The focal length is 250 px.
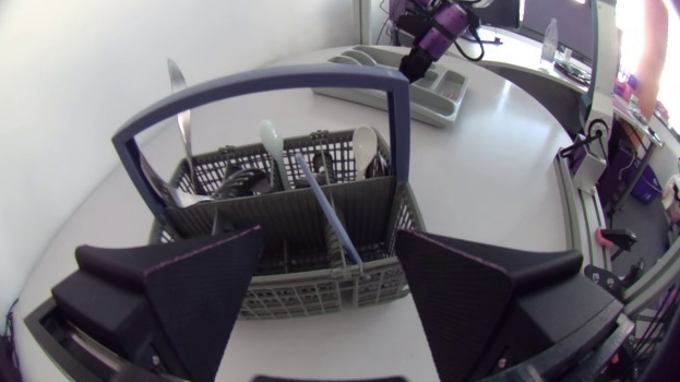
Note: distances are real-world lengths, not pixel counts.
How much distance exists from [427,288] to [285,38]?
0.971 m

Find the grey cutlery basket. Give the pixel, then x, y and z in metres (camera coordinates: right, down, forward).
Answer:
[307,229], at (-0.031, 0.037, 0.235)

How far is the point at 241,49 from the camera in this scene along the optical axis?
0.651 meters

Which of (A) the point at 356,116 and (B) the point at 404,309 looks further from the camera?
(A) the point at 356,116

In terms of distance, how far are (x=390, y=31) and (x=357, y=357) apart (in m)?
1.558

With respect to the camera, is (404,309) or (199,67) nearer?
(404,309)

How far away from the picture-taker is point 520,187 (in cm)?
33.8

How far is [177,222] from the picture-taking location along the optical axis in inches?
7.96

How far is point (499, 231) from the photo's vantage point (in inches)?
11.35

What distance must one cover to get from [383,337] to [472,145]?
14.22 inches

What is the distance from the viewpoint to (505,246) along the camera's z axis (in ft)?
0.894

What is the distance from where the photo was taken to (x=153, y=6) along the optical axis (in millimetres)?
334

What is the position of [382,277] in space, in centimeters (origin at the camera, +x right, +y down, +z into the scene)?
(3.1, 6.2, 16.8)

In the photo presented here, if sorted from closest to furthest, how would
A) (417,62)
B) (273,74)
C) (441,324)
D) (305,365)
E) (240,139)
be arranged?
(441,324)
(273,74)
(305,365)
(417,62)
(240,139)

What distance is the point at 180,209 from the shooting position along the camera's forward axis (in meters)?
0.191

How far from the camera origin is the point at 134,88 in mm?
404

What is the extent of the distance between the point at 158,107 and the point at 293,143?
0.145 meters

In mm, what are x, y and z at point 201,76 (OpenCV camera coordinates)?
(-393, -318, 568)
